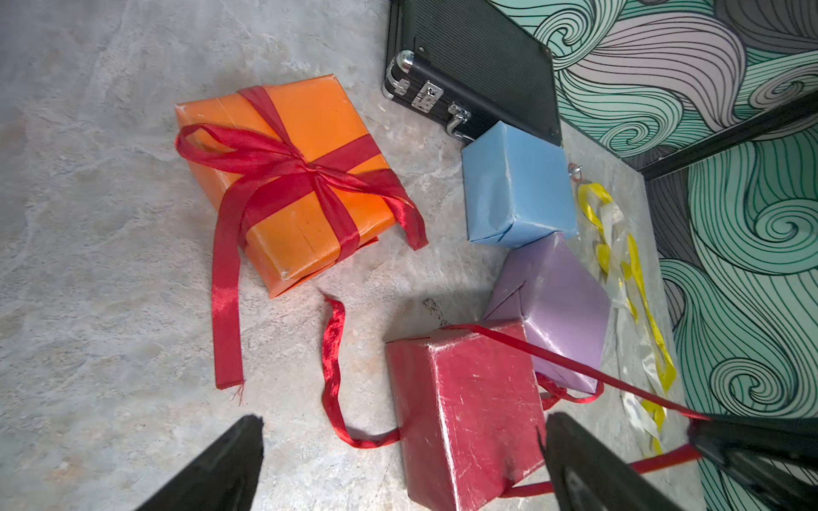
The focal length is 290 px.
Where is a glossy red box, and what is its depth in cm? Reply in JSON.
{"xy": [464, 384], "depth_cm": 25.6}
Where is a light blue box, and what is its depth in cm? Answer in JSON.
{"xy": [515, 167], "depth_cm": 35.8}
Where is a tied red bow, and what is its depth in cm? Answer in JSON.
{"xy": [279, 176], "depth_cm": 21.4}
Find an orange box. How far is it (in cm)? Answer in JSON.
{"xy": [294, 247], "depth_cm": 20.8}
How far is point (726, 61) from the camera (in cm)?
52.7
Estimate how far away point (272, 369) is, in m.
0.254
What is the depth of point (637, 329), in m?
0.561
